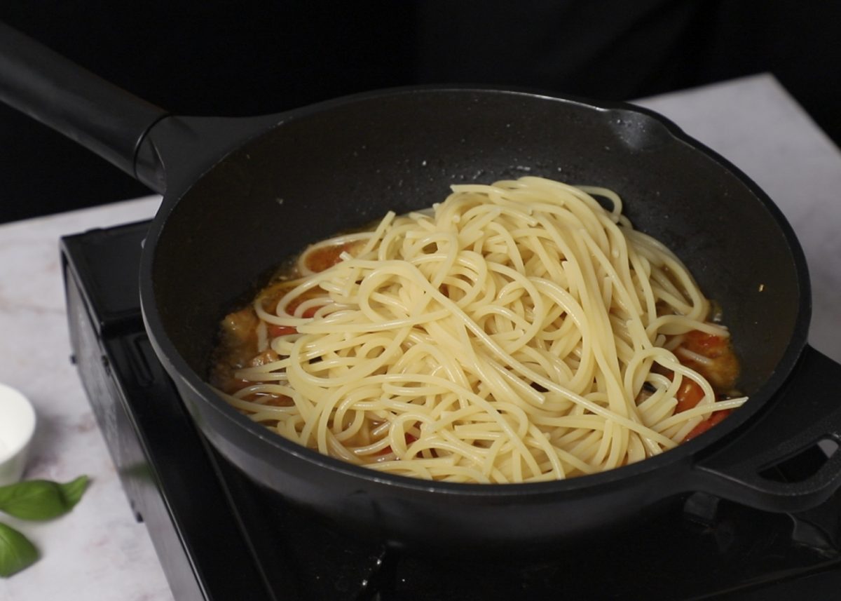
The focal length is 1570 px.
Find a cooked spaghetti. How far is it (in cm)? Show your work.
Location: (485, 341)
Edge pixels: (220, 349), (725, 332)
Apparent size = sqrt((725 - 220)^2 + (349 - 332)^2) = 505 px
Actual size: about 22.8 cm
Depth = focal length * actual size / apparent size = 1570 * 22.8 / 505 = 70.9 cm
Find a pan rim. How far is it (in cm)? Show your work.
Location: (499, 489)
Edge pixels: (151, 337), (807, 332)
Apparent size = sqrt((807 - 151)^2 + (337 - 332)^2) = 656 px
Actual size: about 24.9 cm
Depth = focal length * actual size / apparent size = 1570 * 24.9 / 656 = 59.6 cm
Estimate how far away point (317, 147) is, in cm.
76.8
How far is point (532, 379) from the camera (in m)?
0.687
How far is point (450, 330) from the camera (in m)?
0.703
